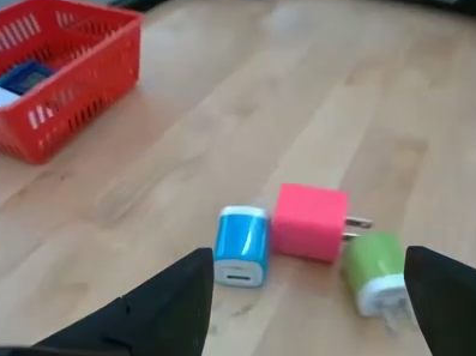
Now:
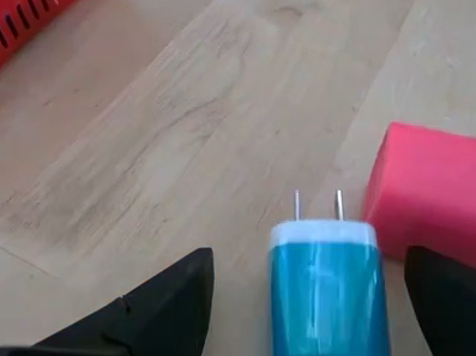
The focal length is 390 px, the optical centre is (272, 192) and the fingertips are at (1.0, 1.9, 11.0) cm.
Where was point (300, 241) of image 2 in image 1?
[234, 214]
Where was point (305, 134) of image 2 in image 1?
[246, 177]
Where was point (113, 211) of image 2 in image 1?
[138, 213]
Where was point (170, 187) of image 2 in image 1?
[169, 202]
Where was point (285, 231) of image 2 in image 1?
[228, 210]
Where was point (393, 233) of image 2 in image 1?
[279, 237]
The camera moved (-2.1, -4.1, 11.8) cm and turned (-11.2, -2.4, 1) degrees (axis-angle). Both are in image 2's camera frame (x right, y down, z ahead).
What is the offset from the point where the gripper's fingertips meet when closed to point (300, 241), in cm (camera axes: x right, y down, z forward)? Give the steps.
Same point in image 1: (234, 214)
Lens distortion: small
Corrected for the turn = (234, 214) rotated by (11.2, 2.4, -1) degrees = (250, 138)
Parallax in y = 138 - 241 = -103 px
Pixels from centre = 138 - 192 = -54 px
Depth = (focal length × move down - pixels from centre × move ahead) / parallax = (390 × (-4.1) - (-54) × 11.8) / (-103) = (-1599 - (-637.2)) / (-103) = -961.8 / (-103) = 9.3 cm
Right of the camera = (x - centre x) × depth / focal length = (300 - 272) × 9.3 / 390 = 0.7 cm
Down from the camera = (y - centre y) × depth / focal length = (241 - 192) × 9.3 / 390 = 1.2 cm
From the fingertips = (right, down, depth) - fingertips = (0.7, 1.2, 9.3) - (1.0, 1.9, 11.0) = (-0.3, -0.7, -1.7) cm
Between the fingers? maybe
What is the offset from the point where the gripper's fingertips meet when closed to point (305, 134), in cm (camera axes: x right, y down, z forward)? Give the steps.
Same point in image 1: (246, 177)
Lens distortion: small
Corrected for the turn = (246, 177) rotated by (11.2, 2.4, -1) degrees = (261, 100)
Parallax in x = 261 - 305 = -44 px
Pixels from centre = 261 - 272 = -11 px
Depth = (focal length × move right - pixels from centre × move ahead) / parallax = (390 × (-2.1) - (-11) × 11.8) / (-44) = (-819 - (-129.8)) / (-44) = -689.2 / (-44) = 15.7 cm
Right of the camera = (x - centre x) × depth / focal length = (305 - 272) × 15.7 / 390 = 1.3 cm
Down from the camera = (y - centre y) × depth / focal length = (134 - 192) × 15.7 / 390 = -2.3 cm
From the fingertips = (right, down, depth) - fingertips = (1.3, -2.3, 15.7) - (1.0, 1.9, 11.0) = (0.3, -4.2, 4.7) cm
Between the fingers? no
